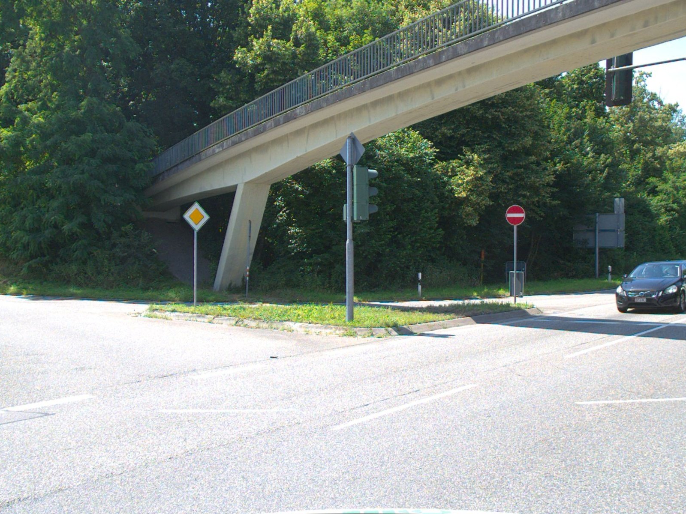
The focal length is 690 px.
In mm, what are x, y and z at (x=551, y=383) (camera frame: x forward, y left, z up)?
(8551, -2593, -1503)

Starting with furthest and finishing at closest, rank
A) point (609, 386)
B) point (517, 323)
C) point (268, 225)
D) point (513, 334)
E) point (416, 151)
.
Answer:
point (268, 225) > point (416, 151) > point (517, 323) > point (513, 334) > point (609, 386)

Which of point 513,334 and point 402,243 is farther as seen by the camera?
point 402,243

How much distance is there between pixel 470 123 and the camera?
36217 mm

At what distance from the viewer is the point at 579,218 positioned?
43.5 metres

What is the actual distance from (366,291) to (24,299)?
44.2 ft

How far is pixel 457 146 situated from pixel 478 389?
98.4ft

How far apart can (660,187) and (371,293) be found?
145 feet

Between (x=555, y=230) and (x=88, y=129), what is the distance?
1109 inches

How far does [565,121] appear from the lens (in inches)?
2018

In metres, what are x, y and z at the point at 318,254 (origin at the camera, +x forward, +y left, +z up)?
(33.67, 1.18, 0.12)

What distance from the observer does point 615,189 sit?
4746cm

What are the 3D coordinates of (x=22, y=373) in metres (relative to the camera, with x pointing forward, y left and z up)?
(9.96, 4.55, -1.58)

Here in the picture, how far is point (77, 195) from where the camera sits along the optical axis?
31431 millimetres

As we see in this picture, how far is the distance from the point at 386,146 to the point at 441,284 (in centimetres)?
681

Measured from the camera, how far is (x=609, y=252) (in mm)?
48786

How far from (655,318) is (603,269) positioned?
30.9 m

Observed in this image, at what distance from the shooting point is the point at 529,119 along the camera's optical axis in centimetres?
3743

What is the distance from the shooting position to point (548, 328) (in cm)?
1559

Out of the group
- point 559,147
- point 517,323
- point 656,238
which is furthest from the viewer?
point 656,238

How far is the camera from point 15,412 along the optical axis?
292 inches

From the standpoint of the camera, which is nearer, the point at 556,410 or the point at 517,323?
the point at 556,410

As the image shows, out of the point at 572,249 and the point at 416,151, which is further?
the point at 572,249
